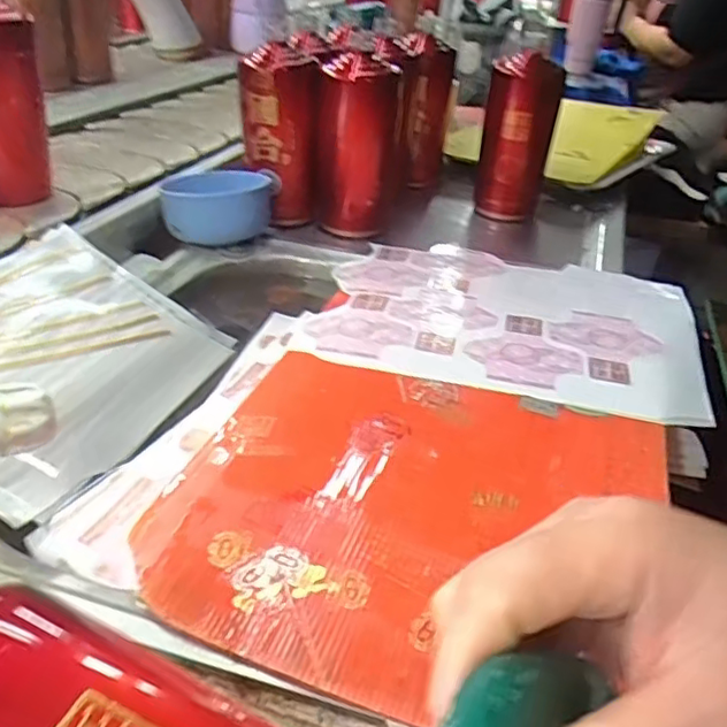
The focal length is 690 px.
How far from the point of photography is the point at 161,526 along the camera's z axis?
0.36 m

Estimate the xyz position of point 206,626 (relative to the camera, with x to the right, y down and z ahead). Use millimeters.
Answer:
(-71, 119, 314)

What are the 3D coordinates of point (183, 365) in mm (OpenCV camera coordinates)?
(-144, 1, 553)

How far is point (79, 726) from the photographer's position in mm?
152

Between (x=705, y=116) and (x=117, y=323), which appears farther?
(x=705, y=116)

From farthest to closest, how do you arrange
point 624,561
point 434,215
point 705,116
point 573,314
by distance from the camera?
1. point 705,116
2. point 434,215
3. point 573,314
4. point 624,561

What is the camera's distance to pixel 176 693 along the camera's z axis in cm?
18.4

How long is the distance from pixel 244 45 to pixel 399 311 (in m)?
0.79

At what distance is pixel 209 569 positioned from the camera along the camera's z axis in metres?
0.34

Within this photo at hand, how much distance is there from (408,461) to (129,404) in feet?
0.71

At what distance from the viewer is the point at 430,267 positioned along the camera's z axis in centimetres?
65.6

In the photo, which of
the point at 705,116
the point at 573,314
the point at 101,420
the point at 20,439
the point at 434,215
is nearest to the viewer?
the point at 20,439

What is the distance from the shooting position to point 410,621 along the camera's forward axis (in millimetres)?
324

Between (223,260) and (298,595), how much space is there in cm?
39.9

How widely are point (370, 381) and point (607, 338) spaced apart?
0.681ft

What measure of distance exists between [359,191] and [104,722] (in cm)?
62.9

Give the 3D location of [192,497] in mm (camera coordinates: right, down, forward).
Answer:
(-94, 74, 381)

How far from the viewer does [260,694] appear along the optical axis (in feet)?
0.98

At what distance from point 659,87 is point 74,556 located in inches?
83.94

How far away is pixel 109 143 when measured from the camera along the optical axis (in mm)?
787

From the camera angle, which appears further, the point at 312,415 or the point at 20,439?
the point at 312,415

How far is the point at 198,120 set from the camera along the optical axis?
0.88m

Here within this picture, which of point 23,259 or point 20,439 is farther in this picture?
point 23,259
